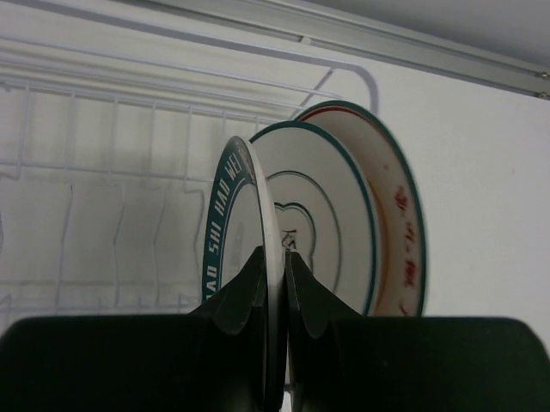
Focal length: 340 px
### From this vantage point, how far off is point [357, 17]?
about 374 mm

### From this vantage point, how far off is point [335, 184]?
about 210 mm

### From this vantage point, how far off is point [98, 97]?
about 290 mm

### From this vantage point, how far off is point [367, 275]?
about 191 mm

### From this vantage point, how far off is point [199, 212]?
about 315 mm

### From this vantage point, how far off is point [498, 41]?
about 431 mm

